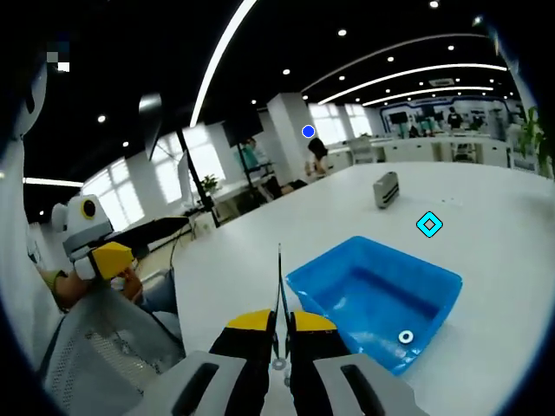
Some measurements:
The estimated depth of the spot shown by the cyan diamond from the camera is 0.27 meters.
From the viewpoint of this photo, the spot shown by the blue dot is 3.93 meters away.
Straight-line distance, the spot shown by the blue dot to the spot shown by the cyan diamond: 4.28 meters.
